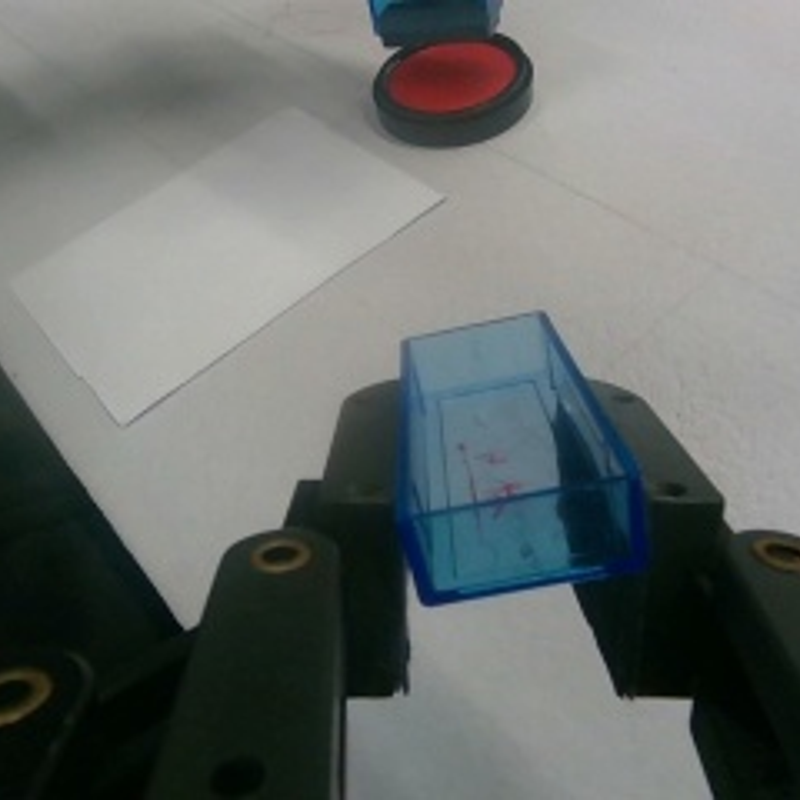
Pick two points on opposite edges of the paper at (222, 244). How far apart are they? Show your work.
Actual size ≈ 14.5 cm
Edges: (64, 356), (358, 148)
Size in the image = √((358 - 64)² + (356 - 148)²) = 360 px
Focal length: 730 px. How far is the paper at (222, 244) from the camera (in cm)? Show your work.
Distance from the camera = focal length × actual size / size in the image = 730 × 14.5 / 360 = 29.4 cm
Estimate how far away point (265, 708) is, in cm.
5.3
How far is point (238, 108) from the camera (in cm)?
34.1
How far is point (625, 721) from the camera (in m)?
0.167
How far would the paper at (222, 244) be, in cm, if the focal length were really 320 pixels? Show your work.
Distance from the camera = focal length × actual size / size in the image = 320 × 14.5 / 360 = 12.9 cm
